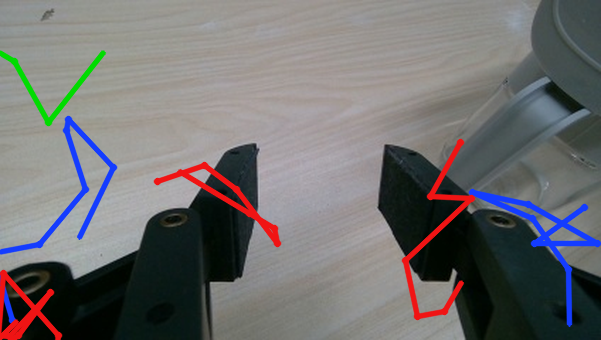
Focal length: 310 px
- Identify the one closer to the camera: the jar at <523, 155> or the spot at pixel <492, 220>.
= spot at pixel <492, 220>
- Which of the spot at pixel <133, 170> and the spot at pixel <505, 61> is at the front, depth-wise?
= spot at pixel <133, 170>
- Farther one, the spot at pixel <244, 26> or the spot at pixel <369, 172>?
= spot at pixel <244, 26>
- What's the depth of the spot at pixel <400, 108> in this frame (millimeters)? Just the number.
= 244
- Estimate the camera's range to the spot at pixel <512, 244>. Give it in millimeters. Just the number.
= 65
